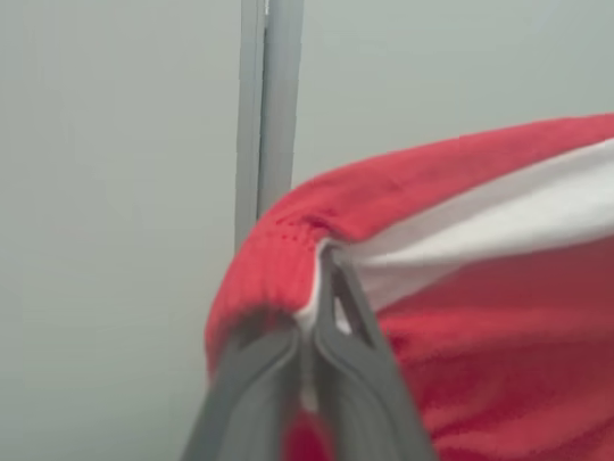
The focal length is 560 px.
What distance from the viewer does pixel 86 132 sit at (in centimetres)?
55.1

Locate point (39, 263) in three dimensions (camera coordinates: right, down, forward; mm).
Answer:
(-265, 33, 555)

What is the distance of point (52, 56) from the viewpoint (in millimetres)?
517

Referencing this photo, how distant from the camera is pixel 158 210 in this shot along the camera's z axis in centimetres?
60.9

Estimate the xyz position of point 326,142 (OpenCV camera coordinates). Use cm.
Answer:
(2.6, -10.9, 69.4)

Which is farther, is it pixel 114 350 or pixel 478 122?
pixel 478 122

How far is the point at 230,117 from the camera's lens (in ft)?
2.06

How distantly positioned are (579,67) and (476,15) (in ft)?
0.79

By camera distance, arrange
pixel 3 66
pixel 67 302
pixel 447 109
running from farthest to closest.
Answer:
pixel 447 109 → pixel 67 302 → pixel 3 66

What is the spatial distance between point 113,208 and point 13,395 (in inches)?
8.50

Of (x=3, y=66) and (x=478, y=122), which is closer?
(x=3, y=66)

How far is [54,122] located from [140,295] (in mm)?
204

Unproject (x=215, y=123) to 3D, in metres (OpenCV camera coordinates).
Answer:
(-0.100, -0.119, 0.619)

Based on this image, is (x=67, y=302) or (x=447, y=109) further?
(x=447, y=109)

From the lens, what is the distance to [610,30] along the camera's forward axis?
2.882 feet

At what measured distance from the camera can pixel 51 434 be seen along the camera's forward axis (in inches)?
23.72

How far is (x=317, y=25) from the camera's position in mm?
640

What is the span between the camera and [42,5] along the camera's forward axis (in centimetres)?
50.0

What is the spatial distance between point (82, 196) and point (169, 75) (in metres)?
0.15

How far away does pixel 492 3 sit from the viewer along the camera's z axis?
0.75m

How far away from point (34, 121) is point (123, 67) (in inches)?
3.89

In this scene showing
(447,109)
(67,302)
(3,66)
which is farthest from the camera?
(447,109)

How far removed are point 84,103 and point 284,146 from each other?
0.762 ft
